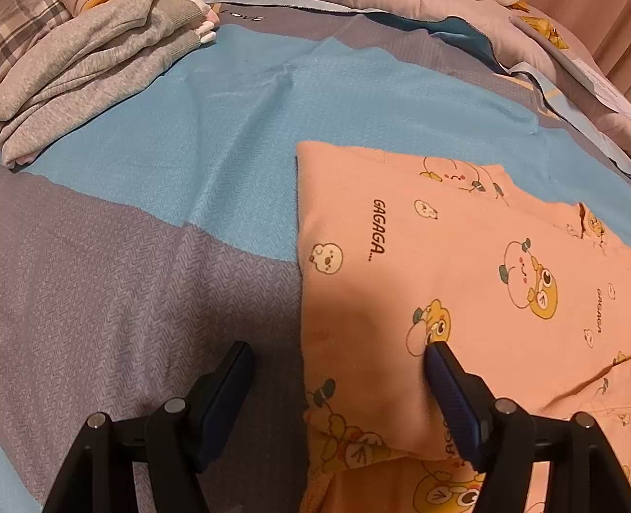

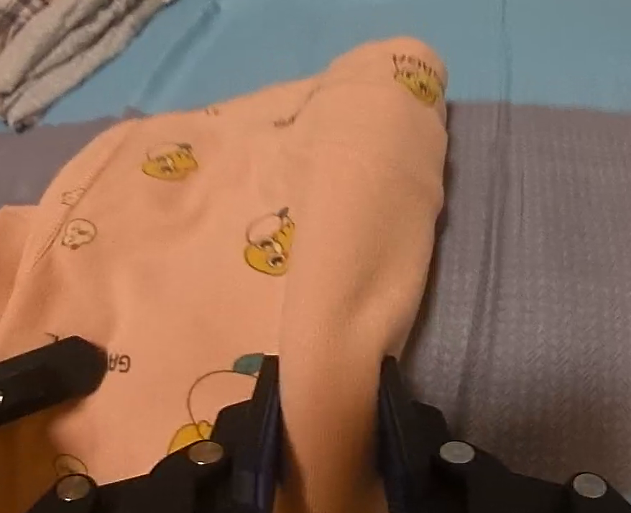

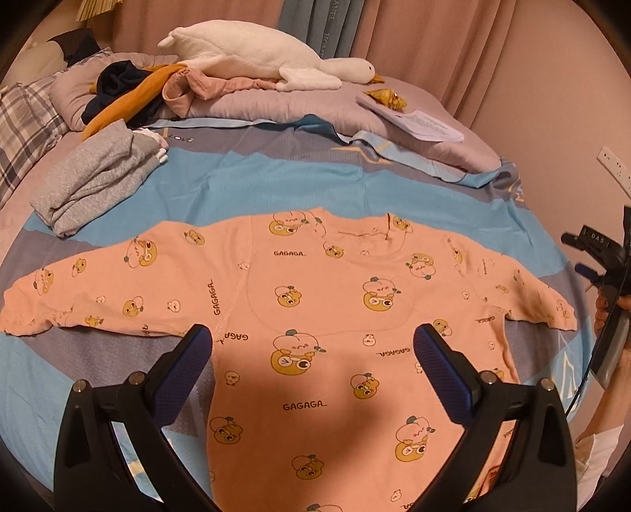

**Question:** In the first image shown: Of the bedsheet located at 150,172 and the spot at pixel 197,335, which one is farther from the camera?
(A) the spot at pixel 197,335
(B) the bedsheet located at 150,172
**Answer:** B

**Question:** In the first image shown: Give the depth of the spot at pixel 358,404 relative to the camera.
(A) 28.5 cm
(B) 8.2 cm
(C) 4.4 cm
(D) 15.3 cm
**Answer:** B

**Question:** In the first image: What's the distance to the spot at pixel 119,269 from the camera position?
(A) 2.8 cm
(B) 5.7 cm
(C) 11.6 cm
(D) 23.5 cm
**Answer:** C

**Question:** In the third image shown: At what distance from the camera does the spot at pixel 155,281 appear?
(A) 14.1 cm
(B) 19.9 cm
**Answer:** B

